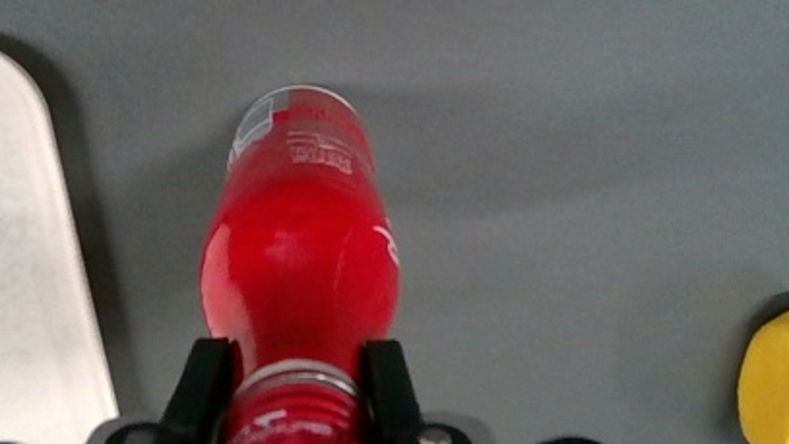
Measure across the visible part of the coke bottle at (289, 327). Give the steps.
True size ≈ 4.0 cm
Endpoints: (210, 327), (388, 327)
Apparent size = 388 - 210 = 178 px
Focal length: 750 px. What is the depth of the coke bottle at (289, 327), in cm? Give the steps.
Depth = focal length · true size / apparent size = 750 · 4.0 / 178 = 16.9 cm
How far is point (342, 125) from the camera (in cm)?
25.0
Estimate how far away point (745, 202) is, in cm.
31.9
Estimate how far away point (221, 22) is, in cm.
27.6
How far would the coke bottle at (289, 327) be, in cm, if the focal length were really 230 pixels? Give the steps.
Depth = focal length · true size / apparent size = 230 · 4.0 / 178 = 5.2 cm
